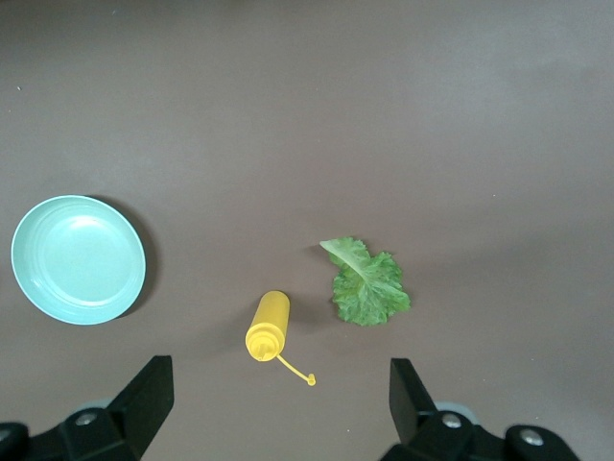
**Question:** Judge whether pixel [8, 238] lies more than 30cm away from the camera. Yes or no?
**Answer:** yes

